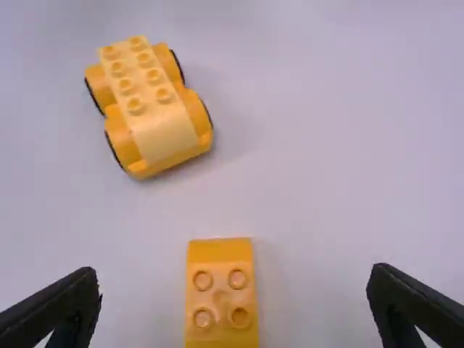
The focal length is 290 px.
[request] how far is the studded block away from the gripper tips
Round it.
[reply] 3cm.
